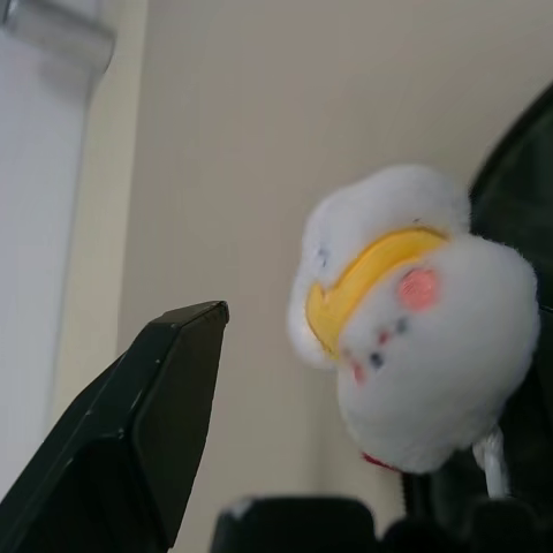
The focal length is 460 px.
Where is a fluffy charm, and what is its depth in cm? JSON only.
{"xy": [414, 347], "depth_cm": 8.4}
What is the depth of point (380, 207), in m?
0.100
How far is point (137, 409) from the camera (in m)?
0.061
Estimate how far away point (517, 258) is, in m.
0.093
